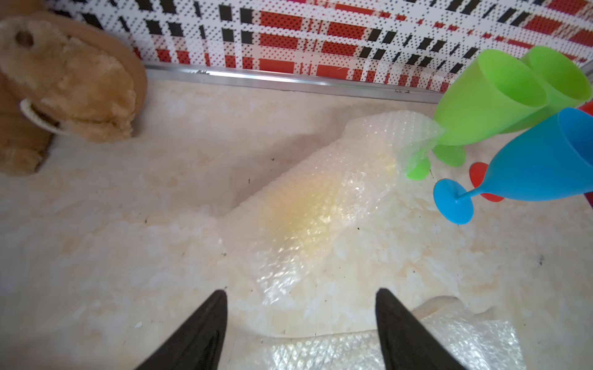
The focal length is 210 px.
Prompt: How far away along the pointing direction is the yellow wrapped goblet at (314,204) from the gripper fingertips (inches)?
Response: 4.6 in

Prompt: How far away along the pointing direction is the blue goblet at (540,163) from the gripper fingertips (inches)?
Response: 5.6 in

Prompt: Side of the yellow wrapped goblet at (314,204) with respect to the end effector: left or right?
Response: right

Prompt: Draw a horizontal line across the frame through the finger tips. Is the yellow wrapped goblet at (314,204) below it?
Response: no

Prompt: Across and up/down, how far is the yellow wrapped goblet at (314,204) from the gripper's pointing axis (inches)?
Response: right 0.6 in / down 1.0 in

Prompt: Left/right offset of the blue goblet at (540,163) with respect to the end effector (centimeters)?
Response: right 25.6 cm

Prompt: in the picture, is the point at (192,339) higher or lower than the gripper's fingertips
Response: lower

